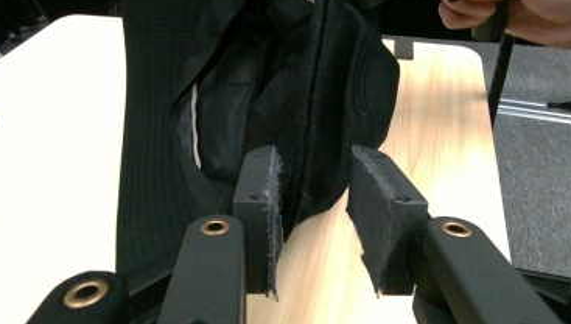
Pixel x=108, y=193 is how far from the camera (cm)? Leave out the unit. 28
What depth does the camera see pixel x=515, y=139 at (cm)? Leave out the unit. 117
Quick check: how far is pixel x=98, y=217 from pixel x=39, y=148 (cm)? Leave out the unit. 12
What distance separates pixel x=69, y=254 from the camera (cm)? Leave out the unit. 25
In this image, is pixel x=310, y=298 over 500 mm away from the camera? No
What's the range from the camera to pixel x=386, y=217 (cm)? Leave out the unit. 8
